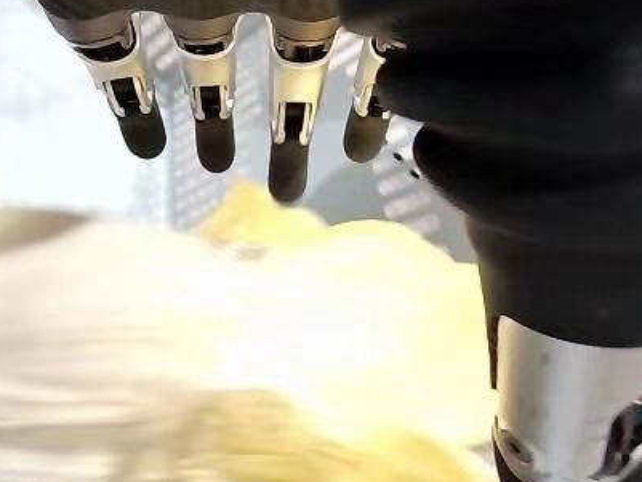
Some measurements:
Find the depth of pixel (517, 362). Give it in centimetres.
Around 9.0 cm.
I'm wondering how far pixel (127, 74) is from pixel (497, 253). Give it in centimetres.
Just about 11.3 cm.
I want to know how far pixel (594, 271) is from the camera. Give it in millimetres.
It's about 71 mm away.
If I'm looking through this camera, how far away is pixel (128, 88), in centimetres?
Around 14.3 cm.
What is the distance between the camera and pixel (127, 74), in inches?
Looks like 5.4 in.
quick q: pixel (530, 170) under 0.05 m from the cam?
No.
